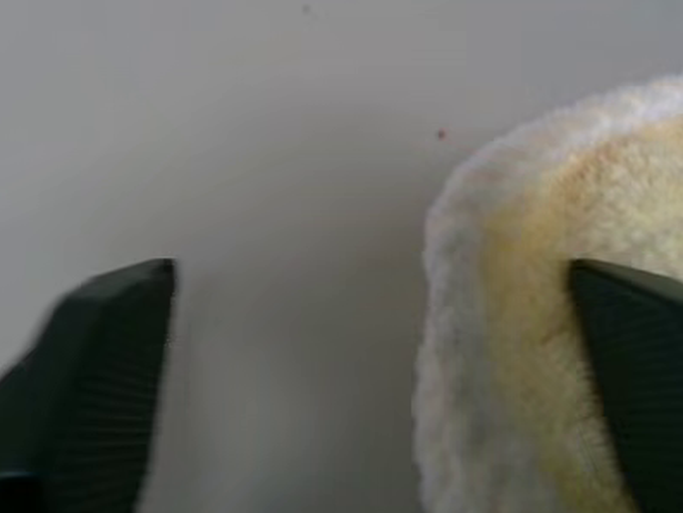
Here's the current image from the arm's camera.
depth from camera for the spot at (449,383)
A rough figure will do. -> About 10 cm.
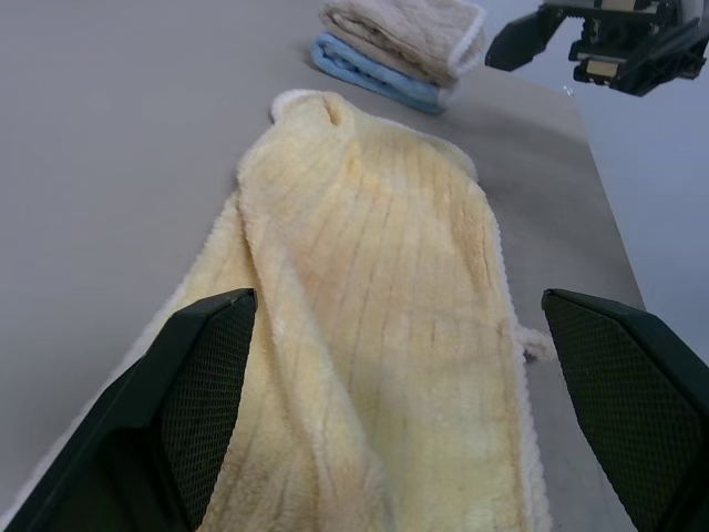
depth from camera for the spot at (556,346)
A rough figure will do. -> About 10 cm.
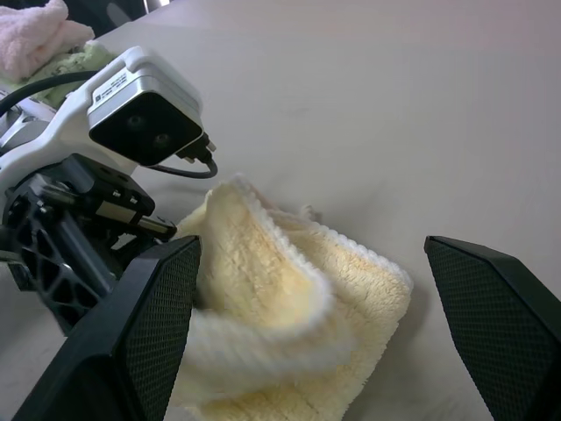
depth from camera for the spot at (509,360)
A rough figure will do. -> About 7 cm.
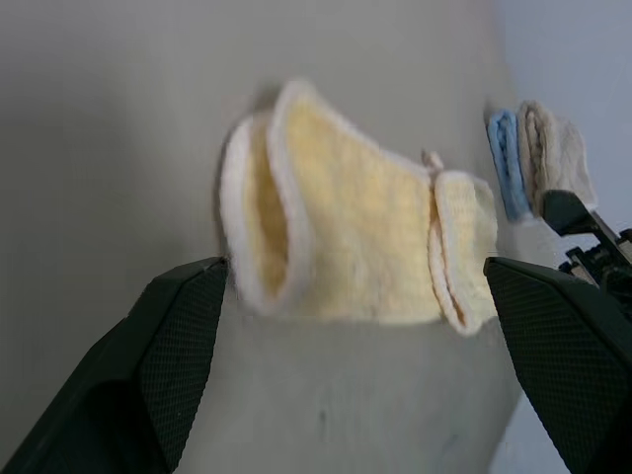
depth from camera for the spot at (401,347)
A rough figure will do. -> About 24 cm.
